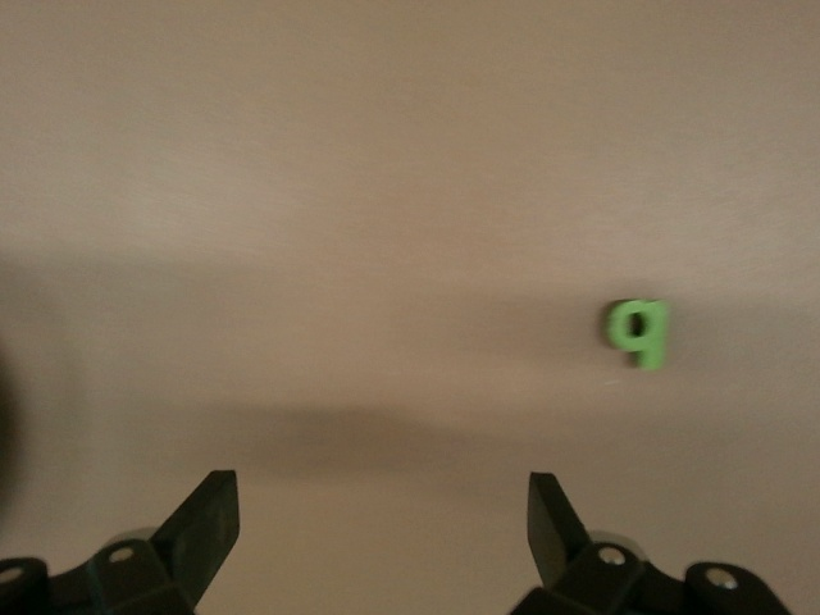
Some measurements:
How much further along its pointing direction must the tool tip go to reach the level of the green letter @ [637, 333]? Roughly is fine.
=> 7 cm
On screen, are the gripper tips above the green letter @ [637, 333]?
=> no
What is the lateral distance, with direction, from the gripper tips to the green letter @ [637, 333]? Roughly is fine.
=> 12 cm right
